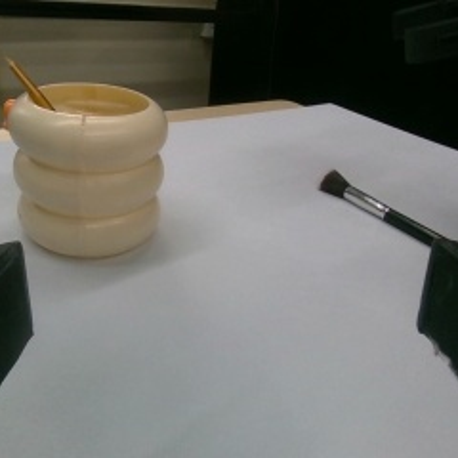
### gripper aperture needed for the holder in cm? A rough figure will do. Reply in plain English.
The real width of the holder is roughly 10 centimetres.

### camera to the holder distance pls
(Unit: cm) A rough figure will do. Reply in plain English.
The z-distance from the camera to the holder is 25 centimetres.

